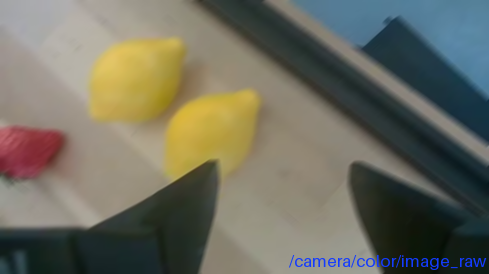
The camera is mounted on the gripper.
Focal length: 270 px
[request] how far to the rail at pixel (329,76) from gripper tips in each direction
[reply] Expressed in the hand's own frame, the displacement to the rail at pixel (329,76) is 1.0 in to the right, 1.3 in up and 2.2 in forward.
